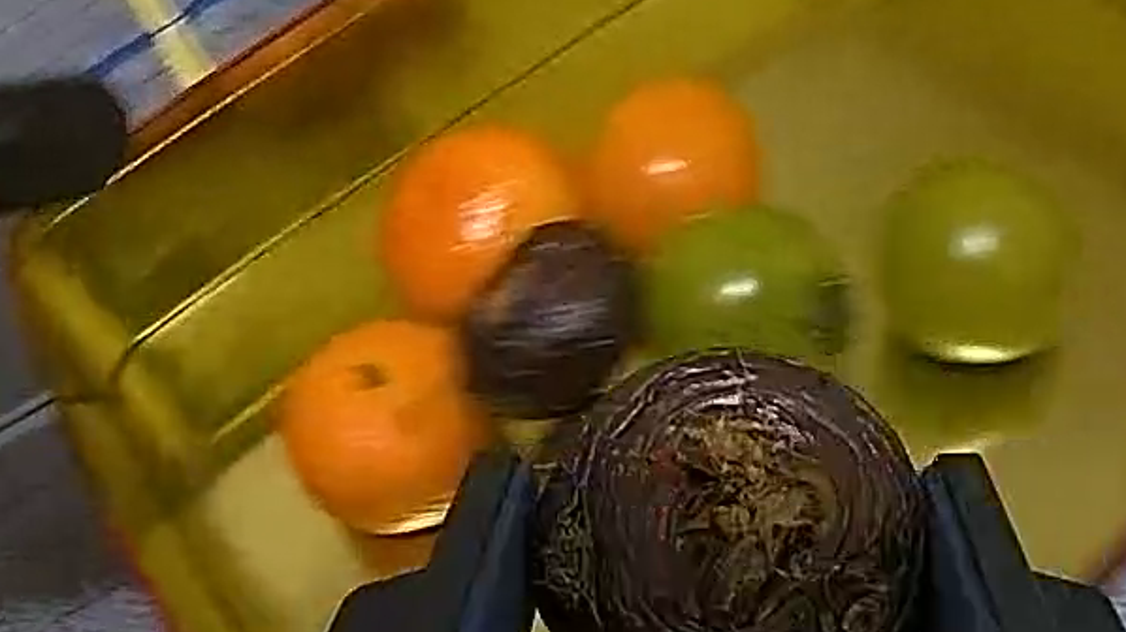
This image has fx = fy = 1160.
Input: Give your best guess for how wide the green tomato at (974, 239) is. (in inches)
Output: 1.3
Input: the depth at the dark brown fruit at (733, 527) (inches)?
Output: 4.0
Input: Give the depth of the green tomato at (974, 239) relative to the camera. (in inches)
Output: 7.5
